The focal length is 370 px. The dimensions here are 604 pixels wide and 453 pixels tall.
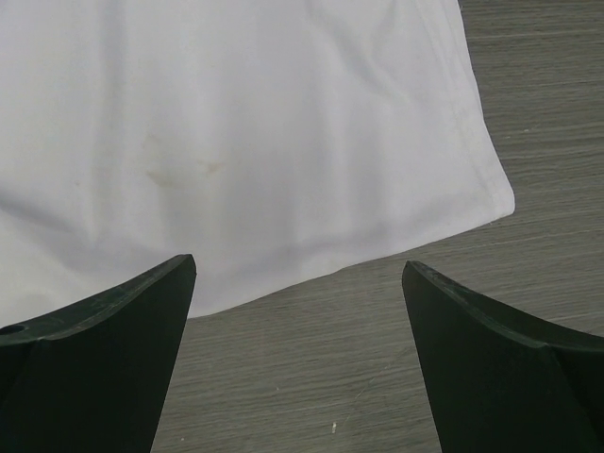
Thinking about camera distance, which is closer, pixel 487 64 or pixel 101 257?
pixel 101 257

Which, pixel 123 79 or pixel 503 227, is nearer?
pixel 123 79

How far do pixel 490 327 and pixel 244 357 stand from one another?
0.213m

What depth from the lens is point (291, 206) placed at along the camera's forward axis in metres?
0.260

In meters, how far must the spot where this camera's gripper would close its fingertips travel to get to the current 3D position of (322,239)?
0.117

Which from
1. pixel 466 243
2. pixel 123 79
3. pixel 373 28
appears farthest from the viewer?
pixel 466 243

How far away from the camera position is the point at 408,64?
0.265 m

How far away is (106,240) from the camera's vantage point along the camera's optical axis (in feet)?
0.806

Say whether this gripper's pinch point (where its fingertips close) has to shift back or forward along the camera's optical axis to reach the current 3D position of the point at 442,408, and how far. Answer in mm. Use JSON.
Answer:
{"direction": "back", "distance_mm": 40}

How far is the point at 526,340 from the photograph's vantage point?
0.072m

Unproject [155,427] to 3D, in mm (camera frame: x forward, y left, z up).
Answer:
(116, 47, -64)

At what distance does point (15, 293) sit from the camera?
241 mm

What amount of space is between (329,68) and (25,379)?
0.247 m

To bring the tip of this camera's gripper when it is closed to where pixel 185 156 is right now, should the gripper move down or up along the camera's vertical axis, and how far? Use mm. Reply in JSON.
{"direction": "up", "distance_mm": 65}

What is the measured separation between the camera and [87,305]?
9.2 centimetres

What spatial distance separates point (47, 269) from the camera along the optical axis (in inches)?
9.55

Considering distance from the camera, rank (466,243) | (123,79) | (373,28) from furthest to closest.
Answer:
(466,243)
(373,28)
(123,79)

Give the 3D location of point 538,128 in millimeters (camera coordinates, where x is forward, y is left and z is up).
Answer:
(281, -181, 75)

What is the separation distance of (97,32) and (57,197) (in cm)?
10.9

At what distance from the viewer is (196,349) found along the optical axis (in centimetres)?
26.0

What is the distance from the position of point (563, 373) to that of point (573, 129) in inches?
11.78

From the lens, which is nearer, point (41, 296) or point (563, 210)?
point (41, 296)

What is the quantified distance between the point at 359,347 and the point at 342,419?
57mm

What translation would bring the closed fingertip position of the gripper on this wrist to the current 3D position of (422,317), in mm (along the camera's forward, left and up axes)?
(-22, -44, -14)

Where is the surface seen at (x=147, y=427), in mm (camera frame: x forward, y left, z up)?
(109, 46, -60)

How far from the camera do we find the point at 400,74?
0.868 feet

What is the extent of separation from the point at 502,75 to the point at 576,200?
115 millimetres
